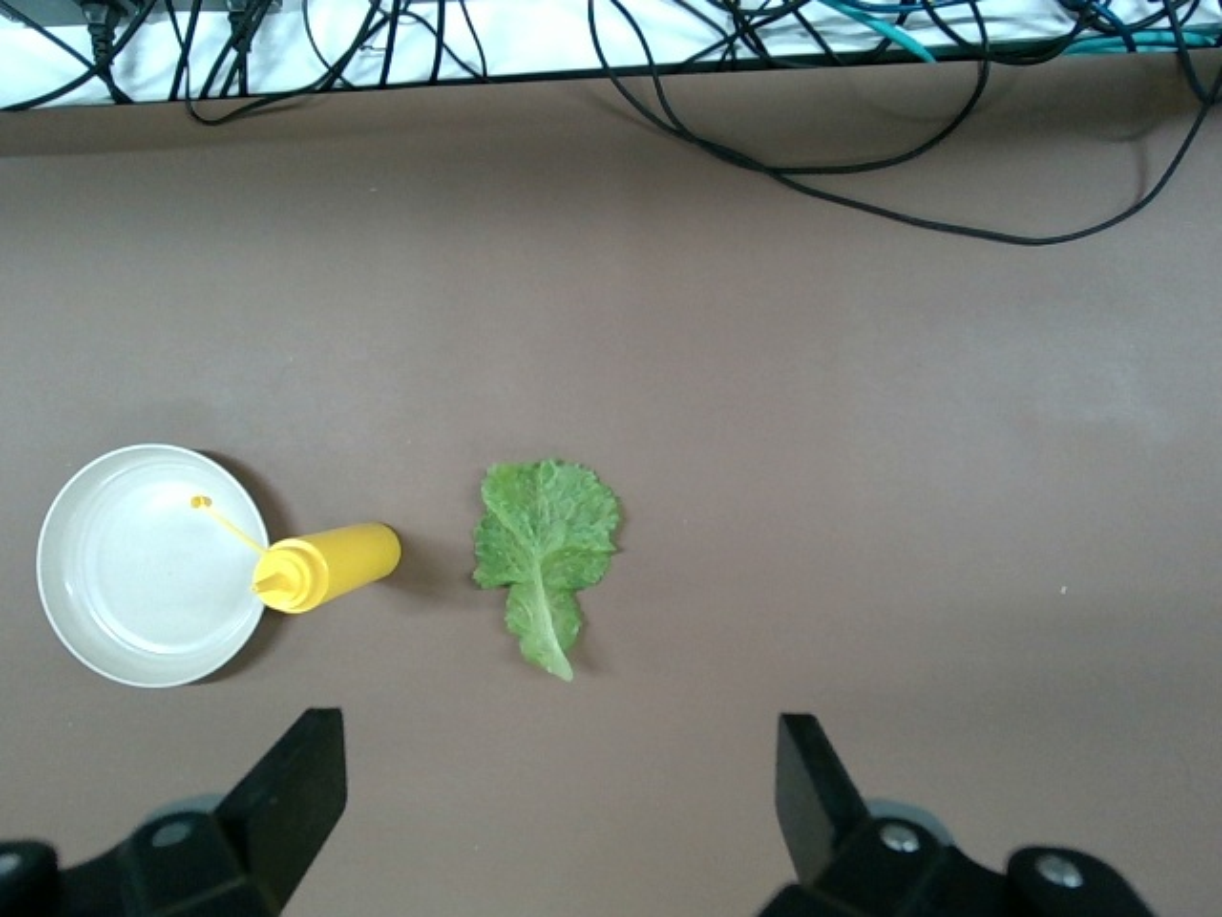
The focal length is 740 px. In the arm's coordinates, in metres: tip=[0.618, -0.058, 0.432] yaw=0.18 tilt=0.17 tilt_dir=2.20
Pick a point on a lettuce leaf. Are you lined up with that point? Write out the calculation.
Lettuce leaf: pixel (545, 533)
Spot straight below the gripper: (638, 558)
Error right in the image ≈ -0.073 m
Error up in the image ≈ 0.020 m
Image right, in the arm's axes = (cos(yaw), sin(yaw)) = (cos(0.18), sin(0.18)) = (0.984, 0.179)
Image up, in the arm's axes = (-sin(yaw), cos(yaw)) = (-0.179, 0.984)
Move = error right × image right + error up × image up = -0.073 × (0.984, 0.179) + 0.020 × (-0.179, 0.984) = (-0.075, 0.007) m
Goal = tip + move = (0.618, -0.058) + (-0.075, 0.007) = (0.543, -0.051) m
Distance to move = √((-0.075)² + 0.007²) = 0.075 m
Lined up (within 0.02 m)? 0.075 ≥ 0.02, so no
